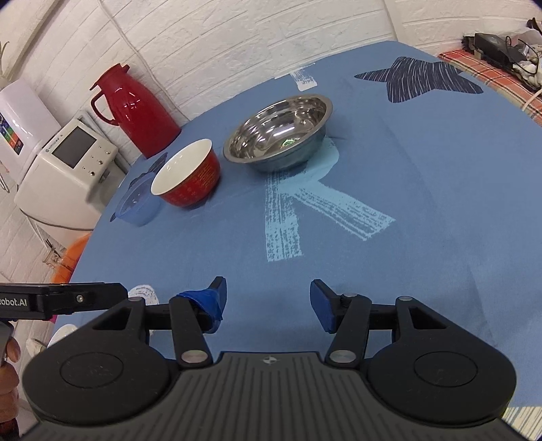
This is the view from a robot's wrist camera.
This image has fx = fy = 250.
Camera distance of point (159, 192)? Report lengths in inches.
about 13.1 inches
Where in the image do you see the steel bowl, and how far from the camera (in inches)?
(281, 136), 13.1 inches
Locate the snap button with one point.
This photo doesn't show any snap button.
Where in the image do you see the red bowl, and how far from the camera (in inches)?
(188, 179), 11.7 inches
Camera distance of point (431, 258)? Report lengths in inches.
about 6.1 inches
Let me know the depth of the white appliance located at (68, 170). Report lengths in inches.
about 22.1 inches
